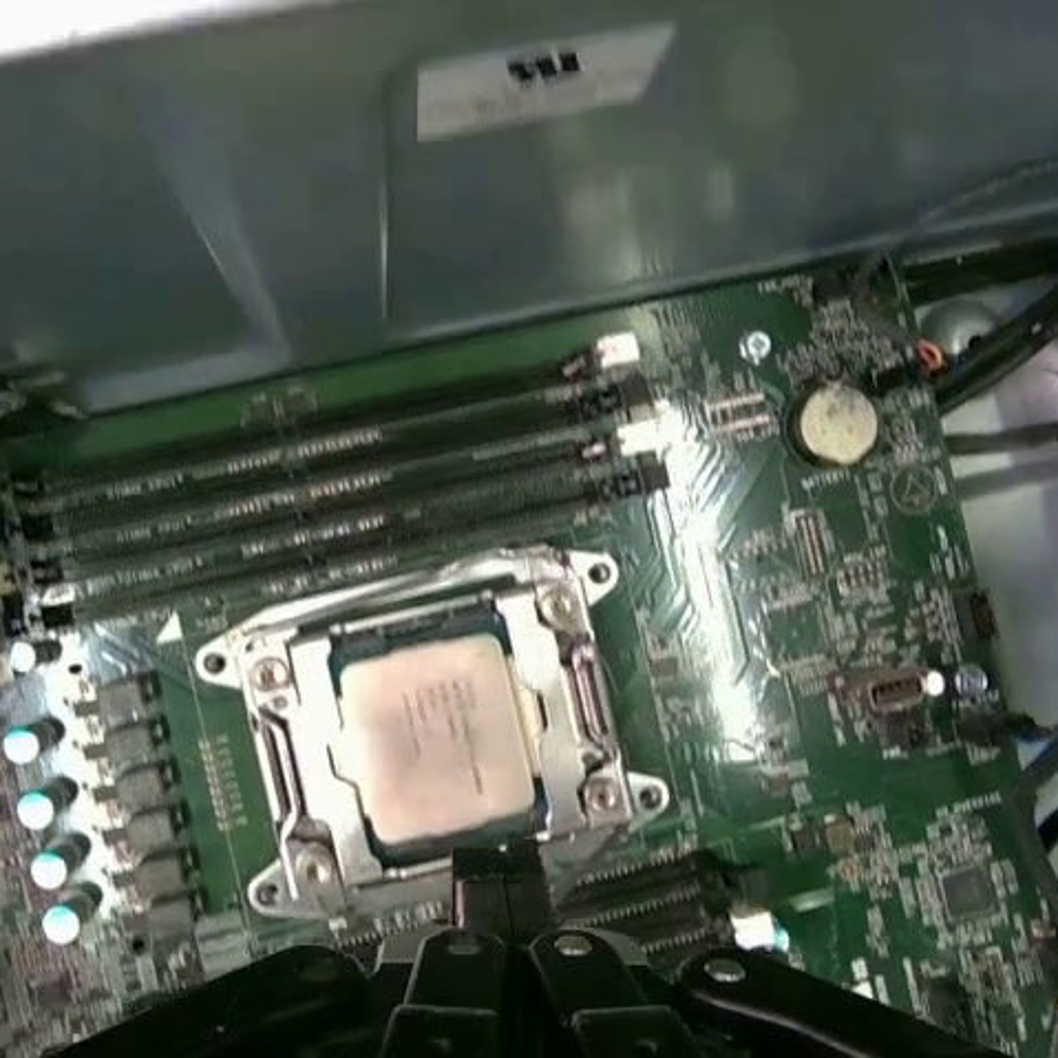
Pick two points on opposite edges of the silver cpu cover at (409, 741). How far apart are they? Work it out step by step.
Real size ≈ 8.1 cm
Endpoints: (263, 775), (603, 696)
Size in pixels = √((603 - 263)² + (775 - 696)²) = 349 px
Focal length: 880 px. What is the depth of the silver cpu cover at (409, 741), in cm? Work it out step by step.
Depth = focal length · real size / size in pixels = 880 · 8.1 / 349 = 20.4 cm
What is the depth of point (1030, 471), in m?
0.241
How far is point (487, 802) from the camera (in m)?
0.203
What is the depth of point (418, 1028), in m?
0.086
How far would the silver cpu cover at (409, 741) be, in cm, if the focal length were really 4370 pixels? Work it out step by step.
Depth = focal length · real size / size in pixels = 4370 · 8.1 / 349 = 101.4 cm
